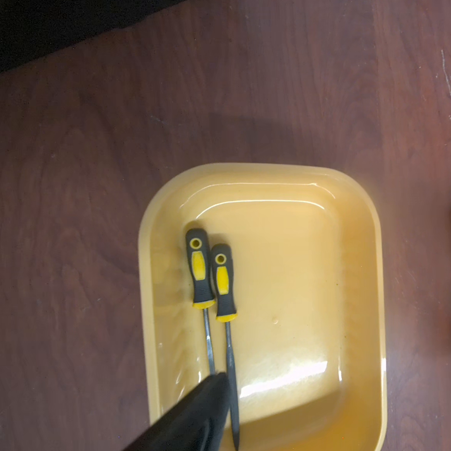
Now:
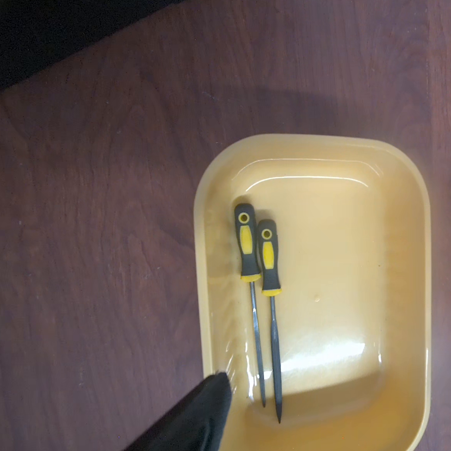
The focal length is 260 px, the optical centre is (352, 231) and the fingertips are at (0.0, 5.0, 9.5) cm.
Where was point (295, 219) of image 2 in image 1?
[250, 243]
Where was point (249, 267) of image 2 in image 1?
[202, 294]
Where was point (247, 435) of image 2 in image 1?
out of view
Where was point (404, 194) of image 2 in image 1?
[357, 216]
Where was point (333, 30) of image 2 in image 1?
[287, 61]
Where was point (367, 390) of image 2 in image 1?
[328, 409]
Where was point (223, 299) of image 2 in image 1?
[173, 329]
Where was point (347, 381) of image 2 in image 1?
[308, 402]
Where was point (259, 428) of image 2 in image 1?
out of view
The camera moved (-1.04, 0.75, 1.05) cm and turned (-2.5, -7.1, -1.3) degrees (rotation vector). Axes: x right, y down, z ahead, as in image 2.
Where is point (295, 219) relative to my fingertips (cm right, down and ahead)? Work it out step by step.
Match in image 1: (250, 243)
Lens distortion: small, but non-square pixels can throw off triangulation
Depth ≈ 23.9 cm
Right of the camera = (x − centre x) × depth ÷ focal length = (295 − 352) × 23.9 ÷ 260 = -5.2 cm
Down from the camera = (y − centre y) × depth ÷ focal length = (219 − 231) × 23.9 ÷ 260 = -1.1 cm
From the fingertips = (right, down, depth) − fingertips = (-5.2, -1.1, 23.9) − (0.0, 5.0, 9.5) = (-5.2, -6.1, 14.4) cm
Is that point where the fingertips would close? no
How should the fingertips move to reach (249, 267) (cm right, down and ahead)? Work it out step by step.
Match in image 1: (202, 294)
Lens distortion: small
Corrected for the turn = (202, 294) rotated by (2.5, 7.1, 1.3) degrees = (242, 276)
Disparity in y = 276 − 267 = 9 px, too small to triangulate
Depth ≈ 22.1 cm
Right of the camera ≈ -8.8 cm
Down from the camera ≈ 2.9 cm
From the fingertips = (right, down, depth) − fingertips = (-8.8, 2.9, 22.1) − (0.0, 5.0, 9.5) = (-8.8, -2.1, 12.6) cm
Is that point where the fingertips would close? no
